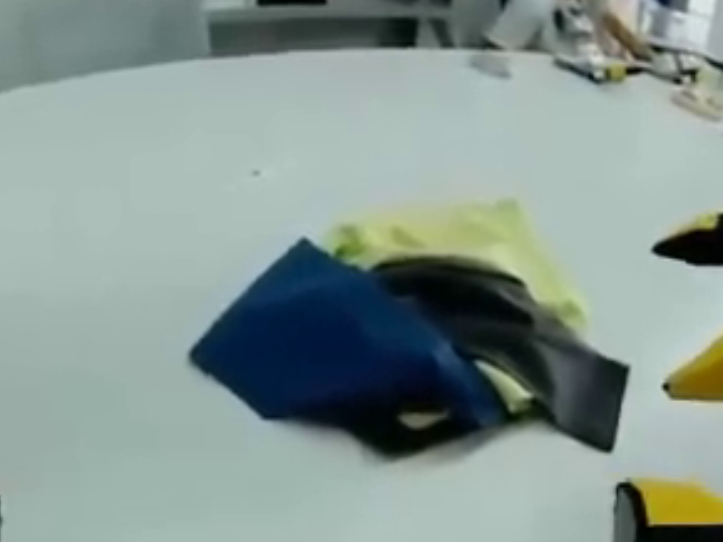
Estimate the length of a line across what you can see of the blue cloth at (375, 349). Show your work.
Physical span: about 8.9 cm
Endpoints: (318, 422), (408, 309)
Apparent span = sqrt((408 - 318)^2 + (422 - 309)^2) = 144 px
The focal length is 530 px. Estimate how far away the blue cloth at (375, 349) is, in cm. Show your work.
Depth = focal length * physical span / apparent span = 530 * 8.9 / 144 = 32.8 cm
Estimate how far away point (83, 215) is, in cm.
51.4
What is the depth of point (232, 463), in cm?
28.9
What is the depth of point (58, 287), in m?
0.42
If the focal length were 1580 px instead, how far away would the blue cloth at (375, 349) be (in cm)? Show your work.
Depth = focal length * physical span / apparent span = 1580 * 8.9 / 144 = 97.7 cm
